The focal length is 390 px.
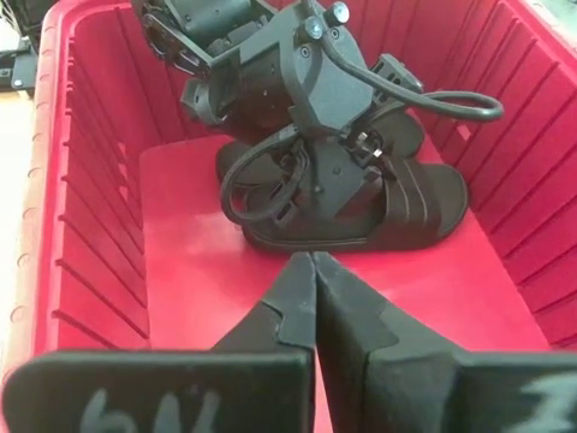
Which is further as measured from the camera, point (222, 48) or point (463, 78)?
point (463, 78)

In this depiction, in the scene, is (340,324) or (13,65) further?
(13,65)

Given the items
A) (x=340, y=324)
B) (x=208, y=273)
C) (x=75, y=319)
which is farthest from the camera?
(x=208, y=273)

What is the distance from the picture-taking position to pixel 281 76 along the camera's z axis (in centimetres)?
24.5

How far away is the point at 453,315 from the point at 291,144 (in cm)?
25.3

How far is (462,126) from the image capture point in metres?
0.46

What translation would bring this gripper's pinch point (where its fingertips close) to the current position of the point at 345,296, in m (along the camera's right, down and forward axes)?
(0.006, -0.002, -0.029)

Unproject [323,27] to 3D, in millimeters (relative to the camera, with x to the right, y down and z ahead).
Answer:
(22, -117, 241)

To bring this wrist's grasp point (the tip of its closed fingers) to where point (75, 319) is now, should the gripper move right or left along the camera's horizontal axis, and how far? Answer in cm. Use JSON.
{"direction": "left", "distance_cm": 13.3}

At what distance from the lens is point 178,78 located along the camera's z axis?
0.44 meters

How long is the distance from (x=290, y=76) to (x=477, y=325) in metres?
0.33

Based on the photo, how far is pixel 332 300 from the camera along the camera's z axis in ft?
0.26

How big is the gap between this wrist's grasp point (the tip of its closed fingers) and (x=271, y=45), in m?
0.19

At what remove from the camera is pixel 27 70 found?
0.56m

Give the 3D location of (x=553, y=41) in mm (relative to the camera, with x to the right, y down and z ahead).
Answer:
(220, -146, 333)

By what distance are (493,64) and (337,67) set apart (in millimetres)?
232

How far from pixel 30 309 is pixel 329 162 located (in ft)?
0.72

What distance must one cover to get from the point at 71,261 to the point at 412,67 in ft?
1.48

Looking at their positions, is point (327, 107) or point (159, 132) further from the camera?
point (159, 132)

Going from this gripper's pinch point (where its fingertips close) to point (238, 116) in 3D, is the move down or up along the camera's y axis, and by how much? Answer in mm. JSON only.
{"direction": "up", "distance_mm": 97}

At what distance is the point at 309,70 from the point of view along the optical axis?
243 mm

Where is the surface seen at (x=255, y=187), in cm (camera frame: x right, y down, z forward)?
(-3.7, -3.2, 43.1)

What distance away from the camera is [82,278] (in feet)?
0.81

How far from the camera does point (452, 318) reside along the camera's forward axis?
1.350 feet

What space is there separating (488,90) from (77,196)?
0.40 m

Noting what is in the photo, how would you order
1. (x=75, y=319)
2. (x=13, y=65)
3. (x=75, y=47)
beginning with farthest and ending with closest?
(x=13, y=65)
(x=75, y=47)
(x=75, y=319)

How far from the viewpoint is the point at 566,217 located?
35.2 cm
